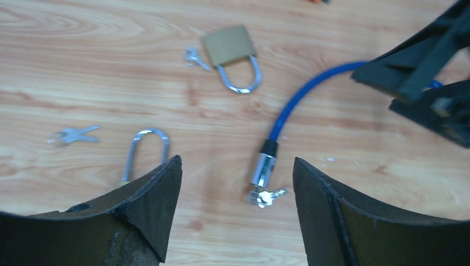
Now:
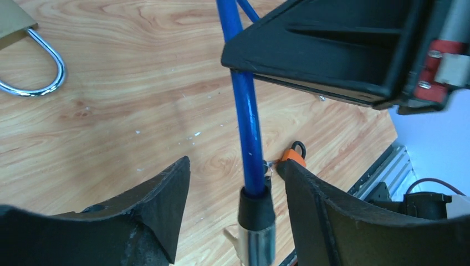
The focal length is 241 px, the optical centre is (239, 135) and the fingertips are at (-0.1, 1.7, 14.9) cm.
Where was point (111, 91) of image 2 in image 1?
[279, 104]
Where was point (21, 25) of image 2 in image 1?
[249, 53]
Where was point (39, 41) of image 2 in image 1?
[253, 63]
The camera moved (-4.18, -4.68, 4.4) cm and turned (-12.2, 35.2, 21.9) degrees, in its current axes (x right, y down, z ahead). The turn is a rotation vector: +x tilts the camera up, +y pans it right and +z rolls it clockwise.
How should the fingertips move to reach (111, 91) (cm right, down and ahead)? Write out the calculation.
Same point in image 1: (279, 104)
Lens distortion: small
Without the rotation = (279, 104) rotated by (12.2, -35.2, -21.9) degrees = (94, 59)
Parallax in y = 59 - 91 = -32 px
Pixels from centre = 59 - 135 = -76 px
Depth = (focal length * move down - pixels from centre * move ahead) / parallax = (241 * (-4.68) - (-76) * 4.4) / (-32) = (-1127.88 - (-334.4)) / (-32) = -793.48 / (-32) = 24.8 cm
Right of the camera ≈ -13.3 cm
Down from the camera ≈ -4.6 cm
From the fingertips = (right, down, depth) - fingertips = (-13.3, -4.6, 24.8) - (-0.1, 1.7, 14.9) = (-13.2, -6.3, 9.9) cm
Between the fingers? no
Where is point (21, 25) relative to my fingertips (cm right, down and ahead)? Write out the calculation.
Same point in image 1: (249, 53)
Lens distortion: small
Without the rotation = (249, 53) rotated by (12.2, -35.2, -21.9) degrees = (16, -2)
Parallax in y = -2 - 25 = -27 px
Pixels from centre = -2 - 135 = -137 px
Depth = (focal length * move down - pixels from centre * move ahead) / parallax = (241 * (-4.68) - (-137) * 4.4) / (-27) = (-1127.88 - (-602.8)) / (-27) = -525.08 / (-27) = 19.4 cm
Right of the camera ≈ -17.7 cm
Down from the camera ≈ -9.0 cm
From the fingertips = (right, down, depth) - fingertips = (-17.7, -9.0, 19.4) - (-0.1, 1.7, 14.9) = (-17.6, -10.7, 4.5) cm
Between the fingers? no
